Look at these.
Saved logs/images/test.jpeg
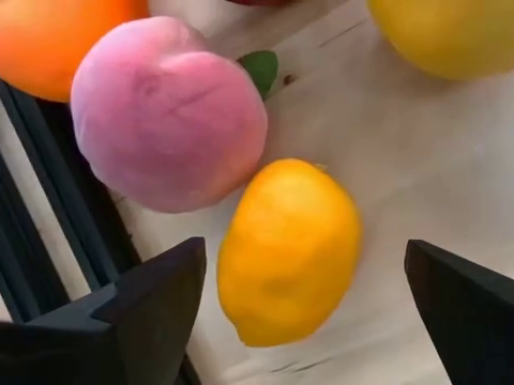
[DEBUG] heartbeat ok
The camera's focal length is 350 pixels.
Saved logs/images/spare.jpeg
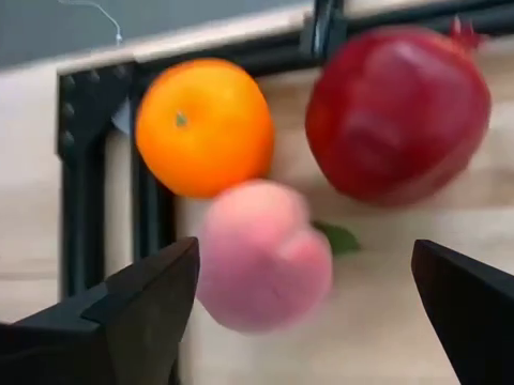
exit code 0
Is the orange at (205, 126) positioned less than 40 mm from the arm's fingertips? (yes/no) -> no
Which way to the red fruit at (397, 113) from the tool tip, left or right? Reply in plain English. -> That's right.
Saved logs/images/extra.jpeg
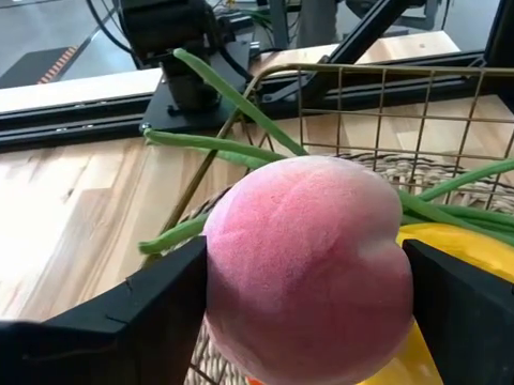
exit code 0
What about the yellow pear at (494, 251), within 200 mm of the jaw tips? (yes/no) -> yes
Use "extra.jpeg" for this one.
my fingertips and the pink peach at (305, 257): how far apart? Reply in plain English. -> The pink peach at (305, 257) is 27 mm away.
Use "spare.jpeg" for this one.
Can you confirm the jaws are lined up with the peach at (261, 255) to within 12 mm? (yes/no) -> no
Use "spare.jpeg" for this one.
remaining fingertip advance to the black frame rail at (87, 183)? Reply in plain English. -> The black frame rail at (87, 183): 118 mm.
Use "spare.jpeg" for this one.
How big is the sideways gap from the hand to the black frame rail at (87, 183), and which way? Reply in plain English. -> For the black frame rail at (87, 183): 138 mm to the left.
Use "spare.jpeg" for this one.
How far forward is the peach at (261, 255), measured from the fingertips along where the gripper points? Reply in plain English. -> Roughly 29 mm.
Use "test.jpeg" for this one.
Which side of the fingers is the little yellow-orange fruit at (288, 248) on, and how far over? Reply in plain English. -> That's 8 mm to the left.
